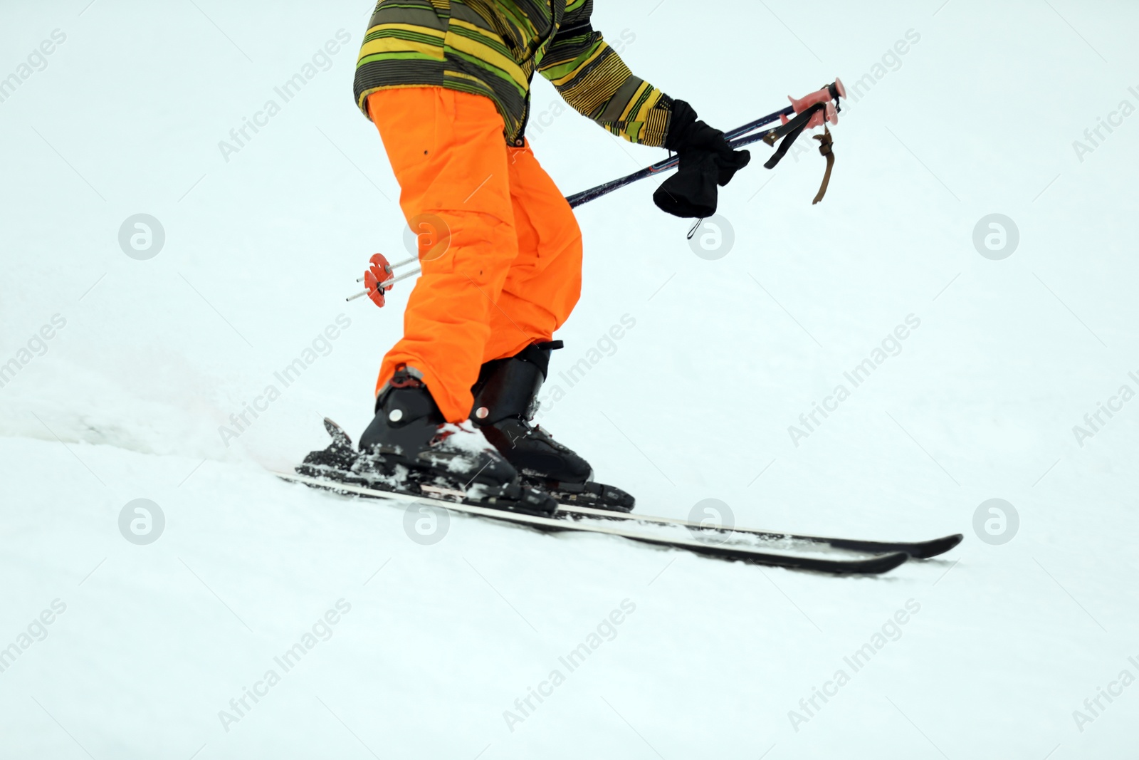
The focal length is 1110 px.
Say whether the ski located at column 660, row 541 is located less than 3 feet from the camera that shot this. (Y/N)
N

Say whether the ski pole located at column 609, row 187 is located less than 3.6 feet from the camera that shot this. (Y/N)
N

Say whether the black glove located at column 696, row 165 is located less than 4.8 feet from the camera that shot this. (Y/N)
N

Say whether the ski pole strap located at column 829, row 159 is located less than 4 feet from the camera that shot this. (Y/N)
N

